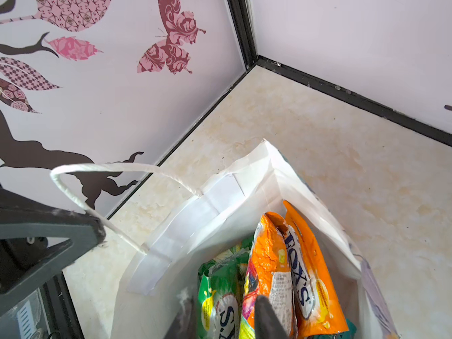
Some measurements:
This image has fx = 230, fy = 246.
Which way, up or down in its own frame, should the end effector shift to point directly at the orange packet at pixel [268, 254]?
down
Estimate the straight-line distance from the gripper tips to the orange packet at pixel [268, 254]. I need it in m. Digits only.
0.107
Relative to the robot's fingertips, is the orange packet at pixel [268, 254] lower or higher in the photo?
higher
